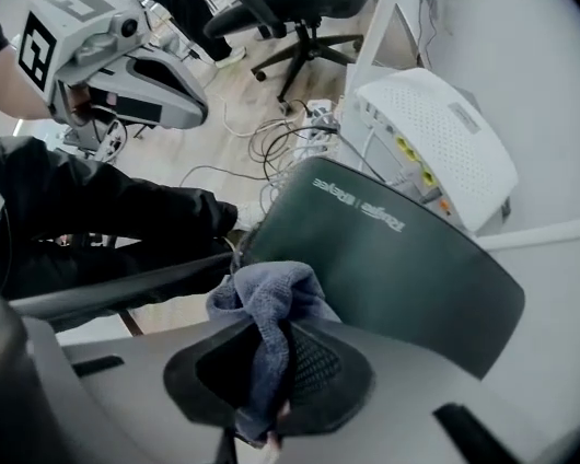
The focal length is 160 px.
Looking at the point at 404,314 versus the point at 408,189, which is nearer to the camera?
the point at 404,314

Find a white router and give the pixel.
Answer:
(435, 149)

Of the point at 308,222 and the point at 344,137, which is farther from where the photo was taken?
the point at 344,137

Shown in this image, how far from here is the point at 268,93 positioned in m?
0.739

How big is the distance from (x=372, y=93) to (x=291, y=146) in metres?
0.557

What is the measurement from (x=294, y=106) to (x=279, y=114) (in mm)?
82

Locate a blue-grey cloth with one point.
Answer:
[267, 302]

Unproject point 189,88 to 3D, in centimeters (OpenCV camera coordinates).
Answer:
(-8.8, -13.2, 10.4)

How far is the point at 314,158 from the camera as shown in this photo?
12.5cm

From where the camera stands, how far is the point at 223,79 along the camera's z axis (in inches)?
35.98

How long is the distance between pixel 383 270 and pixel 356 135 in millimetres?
152

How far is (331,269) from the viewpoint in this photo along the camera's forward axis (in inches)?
4.44

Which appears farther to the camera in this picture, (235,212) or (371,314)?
(235,212)

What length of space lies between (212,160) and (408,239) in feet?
2.980

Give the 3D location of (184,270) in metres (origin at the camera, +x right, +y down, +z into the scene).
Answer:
(-0.078, 0.030, 0.107)

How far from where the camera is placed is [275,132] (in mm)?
677

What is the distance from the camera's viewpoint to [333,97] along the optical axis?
0.625 m

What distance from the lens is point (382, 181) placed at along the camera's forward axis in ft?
0.487

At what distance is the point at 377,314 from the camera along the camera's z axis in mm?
103
